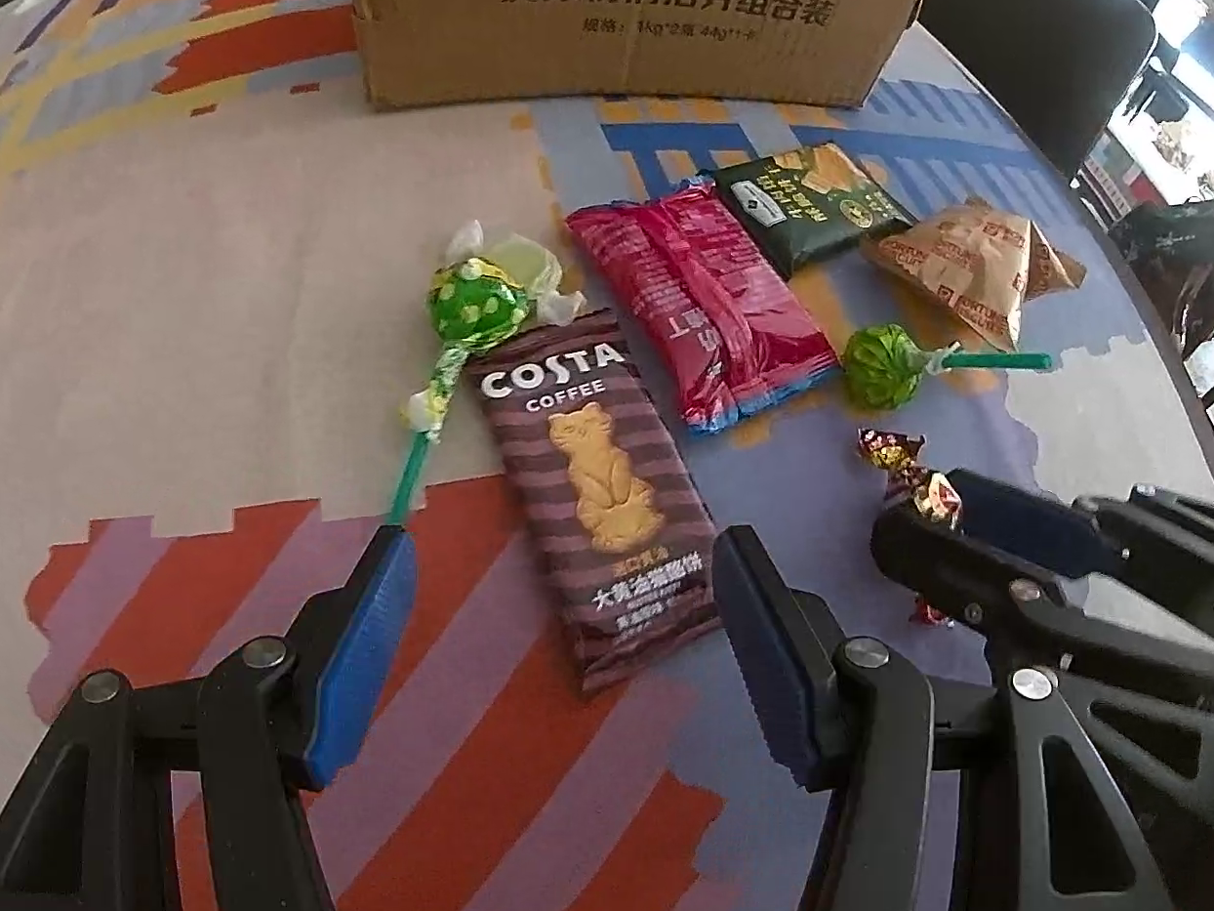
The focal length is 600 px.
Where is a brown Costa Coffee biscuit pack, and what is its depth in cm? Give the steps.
Position in the image: (618, 515)
Edge pixels: (529, 523), (684, 466)
Size in pixels = √((684 - 529)² + (523 - 466)²) = 165 px
Actual size ≈ 4.0 cm
Distance = focal length × actual size / size in pixels = 600 × 4.0 / 165 = 14.5 cm
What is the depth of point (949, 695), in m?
0.065
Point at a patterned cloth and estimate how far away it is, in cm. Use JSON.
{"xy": [113, 343], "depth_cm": 15.4}
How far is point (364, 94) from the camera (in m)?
0.218
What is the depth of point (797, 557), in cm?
14.1
